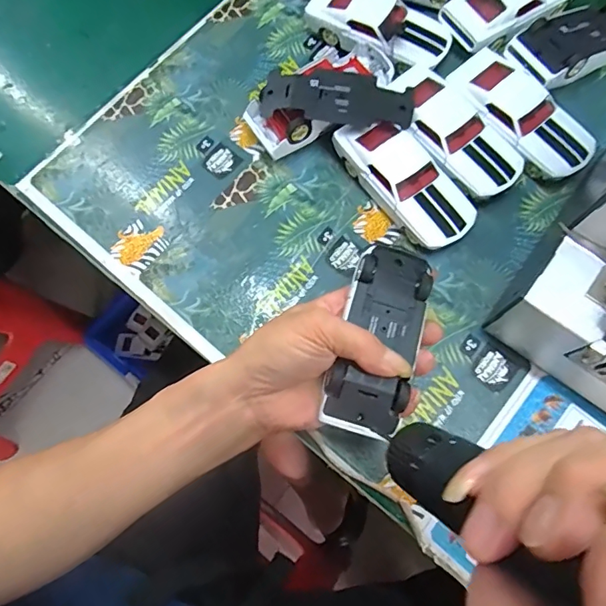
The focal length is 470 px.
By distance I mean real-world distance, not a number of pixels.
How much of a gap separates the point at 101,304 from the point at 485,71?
0.999 metres

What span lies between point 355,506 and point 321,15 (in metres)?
0.812

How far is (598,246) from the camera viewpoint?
0.934 feet

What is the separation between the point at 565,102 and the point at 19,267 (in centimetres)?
103.2

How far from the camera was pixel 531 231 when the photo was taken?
0.382 meters

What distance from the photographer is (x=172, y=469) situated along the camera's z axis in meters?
0.301

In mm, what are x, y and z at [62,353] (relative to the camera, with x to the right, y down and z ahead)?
(-569, 121, 1117)

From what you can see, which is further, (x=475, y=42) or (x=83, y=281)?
(x=83, y=281)

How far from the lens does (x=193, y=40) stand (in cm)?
45.1

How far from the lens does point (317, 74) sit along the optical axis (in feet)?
1.247

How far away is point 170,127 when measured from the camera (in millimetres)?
422

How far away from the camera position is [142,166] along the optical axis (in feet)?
1.352

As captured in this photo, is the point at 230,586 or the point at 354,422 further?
the point at 230,586

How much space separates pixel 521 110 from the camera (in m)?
0.378

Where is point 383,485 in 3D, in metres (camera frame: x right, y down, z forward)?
(0.057, 0.128, 0.330)

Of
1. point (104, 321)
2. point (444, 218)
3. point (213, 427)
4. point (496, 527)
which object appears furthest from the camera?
point (104, 321)

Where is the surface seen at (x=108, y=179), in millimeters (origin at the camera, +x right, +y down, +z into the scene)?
(-168, -107, 409)

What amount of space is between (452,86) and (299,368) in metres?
0.270

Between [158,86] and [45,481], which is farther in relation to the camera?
[158,86]

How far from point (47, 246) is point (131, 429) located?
0.846 meters

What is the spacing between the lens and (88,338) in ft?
3.565

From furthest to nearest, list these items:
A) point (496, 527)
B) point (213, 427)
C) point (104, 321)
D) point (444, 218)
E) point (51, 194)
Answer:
point (104, 321)
point (51, 194)
point (444, 218)
point (213, 427)
point (496, 527)

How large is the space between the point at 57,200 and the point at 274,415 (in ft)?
0.900
